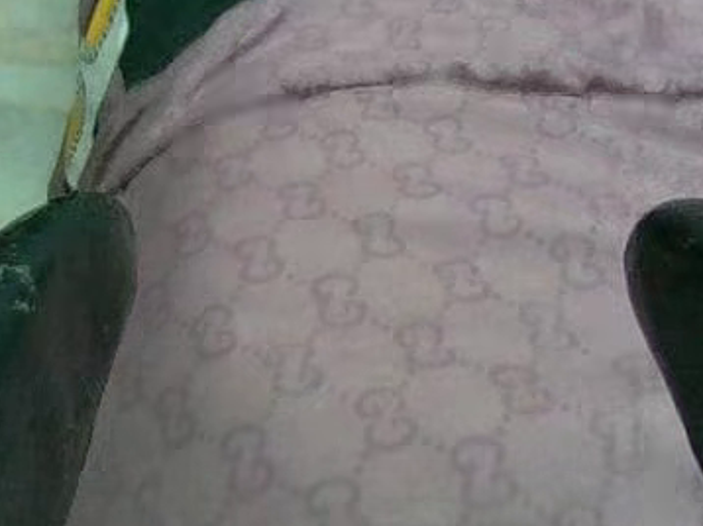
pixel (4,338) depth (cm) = 6
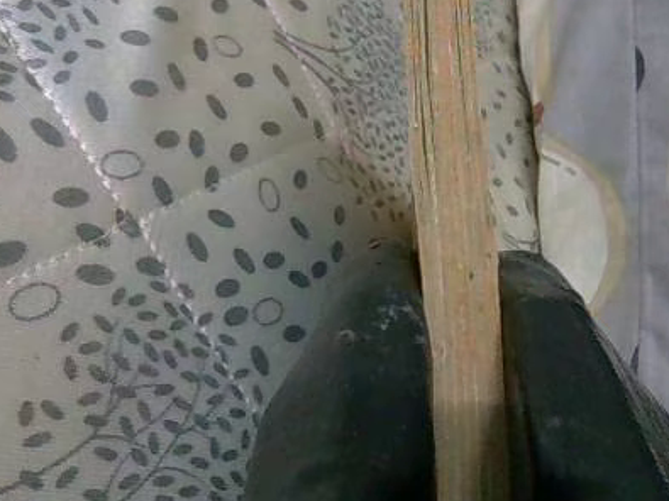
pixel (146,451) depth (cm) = 16
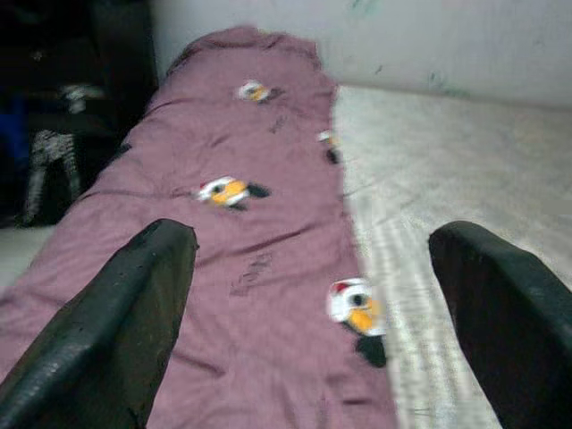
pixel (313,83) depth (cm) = 110
